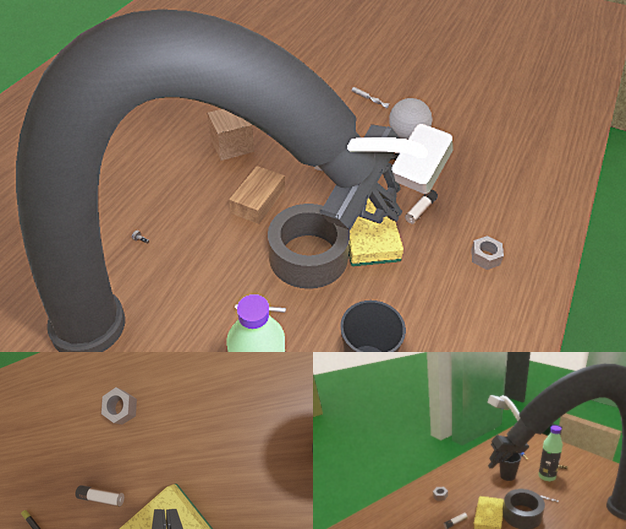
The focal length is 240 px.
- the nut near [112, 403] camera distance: 30.5 centimeters
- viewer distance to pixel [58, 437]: 35.1 centimeters
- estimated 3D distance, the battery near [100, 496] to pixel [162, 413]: 13.0 centimeters
